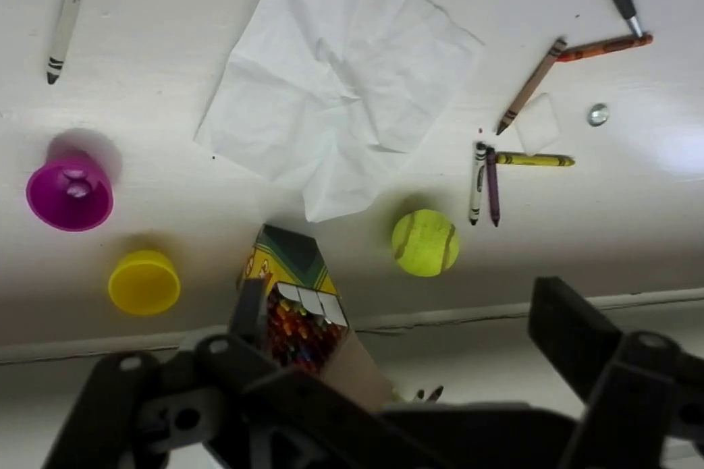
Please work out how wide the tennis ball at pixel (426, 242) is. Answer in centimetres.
5.9cm

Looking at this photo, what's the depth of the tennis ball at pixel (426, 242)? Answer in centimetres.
43.3cm

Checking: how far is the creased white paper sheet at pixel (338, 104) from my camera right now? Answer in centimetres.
39.3cm

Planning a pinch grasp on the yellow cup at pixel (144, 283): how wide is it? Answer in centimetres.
5.7cm

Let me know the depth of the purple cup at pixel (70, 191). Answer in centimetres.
38.8cm

